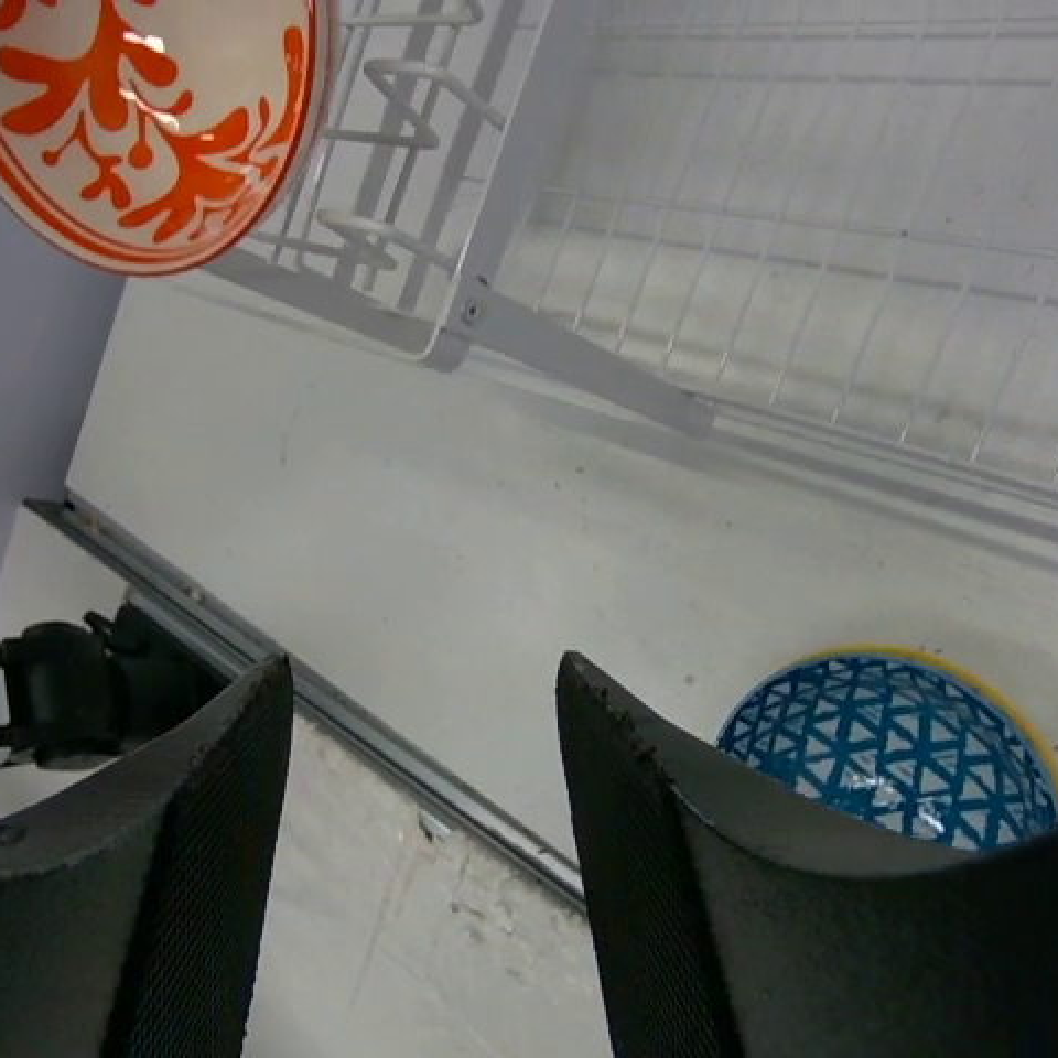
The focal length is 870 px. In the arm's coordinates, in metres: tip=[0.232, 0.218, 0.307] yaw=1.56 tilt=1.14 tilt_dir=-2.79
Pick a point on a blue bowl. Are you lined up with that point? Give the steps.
Blue bowl: at (880, 732)
Going straight down, the gripper lands at: (796, 655)
Gap right in the picture ~ 0.019 m
Gap up in the picture ~ -0.030 m
Picture right, in the arm's axes = (cos(yaw), sin(yaw)) = (cos(1.56), sin(1.56)) = (0.011, 1.000)
Picture up, in the arm's axes = (-sin(yaw), cos(yaw)) = (-1.000, 0.011)
Move = gap right * picture right + gap up * picture up = 0.019 * (0.011, 1.000) + (-0.030) * (-1.000, 0.011) = (0.030, 0.019) m
New position = tip + move = (0.232, 0.218) + (0.030, 0.019) = (0.262, 0.237) m
Distance to move = sqrt(0.030**2 + 0.019**2) = 0.036 m
Lined up (within 0.02 m)? 0.036 >= 0.02, so no
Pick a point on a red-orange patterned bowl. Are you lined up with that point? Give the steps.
Red-orange patterned bowl: at (139, 126)
Going straight down, the gripper lands at: (796, 655)
Gap right in the picture ~ -0.091 m
Gap up in the picture ~ 0.133 m
Picture right, in the arm's axes = (cos(yaw), sin(yaw)) = (cos(1.56), sin(1.56)) = (0.011, 1.000)
Picture up, in the arm's axes = (-sin(yaw), cos(yaw)) = (-1.000, 0.011)
Move = gap right * picture right + gap up * picture up = -0.091 * (0.011, 1.000) + 0.133 * (-1.000, 0.011) = (-0.134, -0.090) m
New position = tip + move = (0.232, 0.218) + (-0.134, -0.090) = (0.098, 0.128) m
Distance to move = sqrt((-0.134)**2 + (-0.090)**2) = 0.161 m
Lined up (within 0.02 m)? 0.161 >= 0.02, so no
